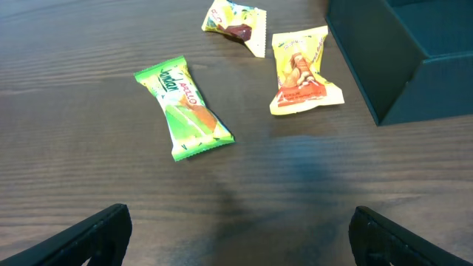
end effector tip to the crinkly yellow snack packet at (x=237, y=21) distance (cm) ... 25.8
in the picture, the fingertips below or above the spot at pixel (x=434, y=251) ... above
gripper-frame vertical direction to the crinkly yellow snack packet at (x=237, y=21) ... up
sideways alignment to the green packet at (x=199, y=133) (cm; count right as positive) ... -3.3
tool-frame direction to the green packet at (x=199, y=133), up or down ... down
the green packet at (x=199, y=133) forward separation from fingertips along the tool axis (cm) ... 12.0
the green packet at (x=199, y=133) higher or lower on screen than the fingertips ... higher
